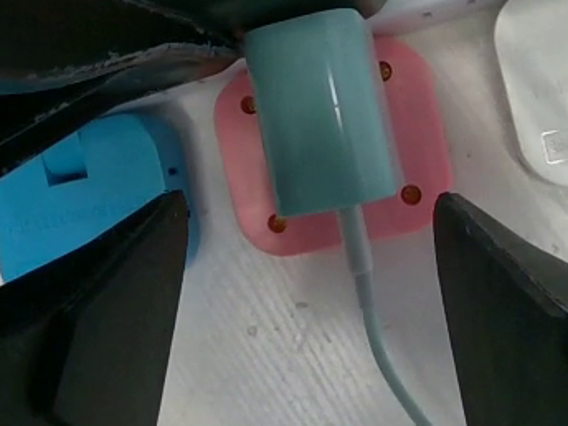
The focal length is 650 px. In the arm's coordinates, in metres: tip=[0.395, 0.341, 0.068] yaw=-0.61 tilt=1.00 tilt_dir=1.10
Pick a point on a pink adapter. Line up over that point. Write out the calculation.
Pink adapter: at (407, 212)
Where the gripper would land: (309, 209)
Error right in the picture: about 0.019 m
Error up in the picture: about -0.001 m
Picture right, in the arm's axes = (cos(yaw), sin(yaw)) = (cos(-0.61), sin(-0.61)) = (0.820, -0.573)
Picture up, in the arm's axes = (-sin(yaw), cos(yaw)) = (0.573, 0.820)
Move = error right * picture right + error up * picture up = 0.019 * (0.820, -0.573) + (-0.001) * (0.573, 0.820) = (0.015, -0.012) m
Goal = tip + move = (0.395, 0.341) + (0.015, -0.012) = (0.410, 0.329) m
Length of the move = sqrt(0.015^2 + (-0.012)^2) = 0.019 m
Lined up before the move (within 0.02 m)? 0.019 < 0.02, so yes
